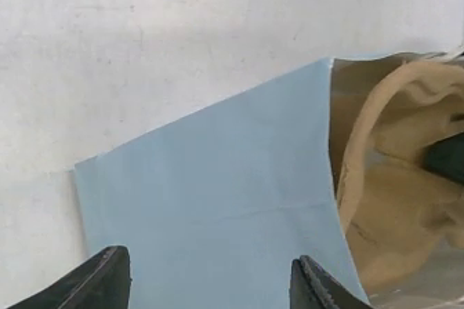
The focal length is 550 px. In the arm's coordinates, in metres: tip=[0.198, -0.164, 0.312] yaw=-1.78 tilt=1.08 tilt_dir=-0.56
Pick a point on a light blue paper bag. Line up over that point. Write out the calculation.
Light blue paper bag: pixel (216, 197)
Spot straight below the gripper: (9, 252)
Offset right in the picture ≈ 0.049 m
Offset up in the picture ≈ 0.027 m
Picture right, in the arm's axes = (cos(yaw), sin(yaw)) = (cos(-1.78), sin(-1.78)) = (-0.208, -0.978)
Picture up, in the arm's axes = (-sin(yaw), cos(yaw)) = (0.978, -0.208)
Move = offset right · picture right + offset up · picture up = 0.049 · (-0.208, -0.978) + 0.027 · (0.978, -0.208) = (0.016, -0.054) m
Target = tip + move = (0.198, -0.164) + (0.016, -0.054) = (0.214, -0.218) m
Length of the move = √(0.016² + (-0.054)²) = 0.056 m
Lined up before moving (within 0.02 m)? 0.056 ≥ 0.02, so no
